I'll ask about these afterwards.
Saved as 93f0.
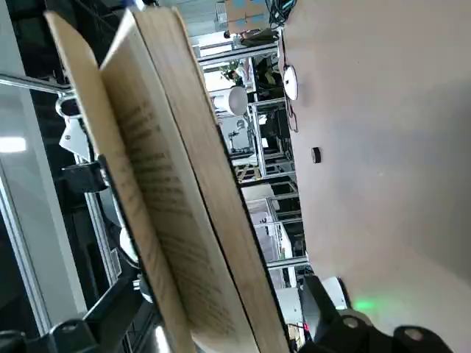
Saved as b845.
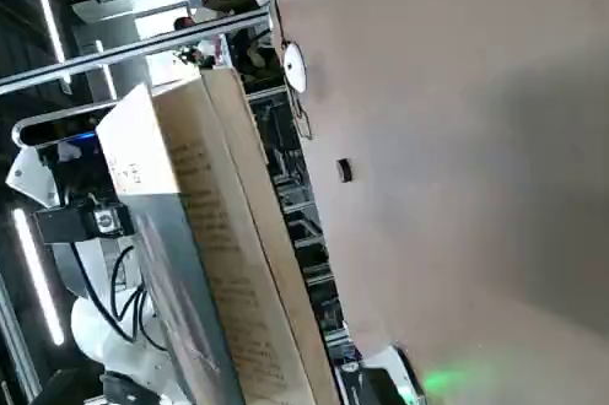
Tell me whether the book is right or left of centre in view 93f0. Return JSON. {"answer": "left"}
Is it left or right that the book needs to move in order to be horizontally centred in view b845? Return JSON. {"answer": "right"}
